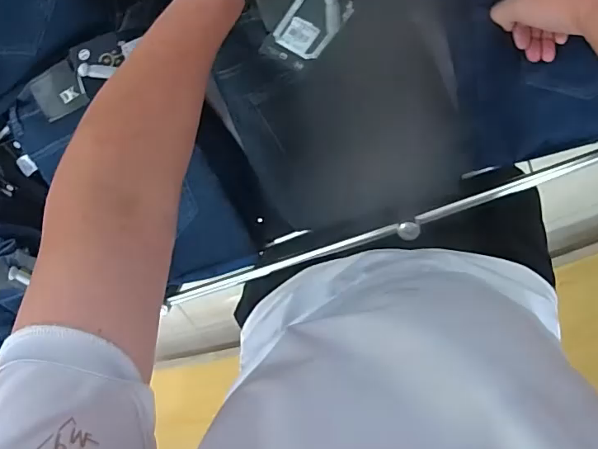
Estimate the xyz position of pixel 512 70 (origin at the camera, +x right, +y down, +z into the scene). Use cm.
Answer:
(21.9, -15.9, 47.7)

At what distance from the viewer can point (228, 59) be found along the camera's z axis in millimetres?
552

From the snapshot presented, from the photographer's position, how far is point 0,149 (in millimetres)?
667

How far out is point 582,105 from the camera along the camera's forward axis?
446 millimetres

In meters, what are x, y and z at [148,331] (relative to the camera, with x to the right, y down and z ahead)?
(-0.085, 0.060, 0.270)

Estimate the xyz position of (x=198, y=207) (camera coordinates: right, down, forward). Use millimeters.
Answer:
(-131, -21, 656)

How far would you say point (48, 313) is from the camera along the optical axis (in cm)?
23.7

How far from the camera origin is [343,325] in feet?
1.183

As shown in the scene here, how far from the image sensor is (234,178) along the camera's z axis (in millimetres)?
642

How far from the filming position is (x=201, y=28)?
1.206 ft

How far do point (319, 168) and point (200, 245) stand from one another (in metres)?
0.193

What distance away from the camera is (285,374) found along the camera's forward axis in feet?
1.011

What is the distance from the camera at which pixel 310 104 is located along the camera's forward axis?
1.906 ft
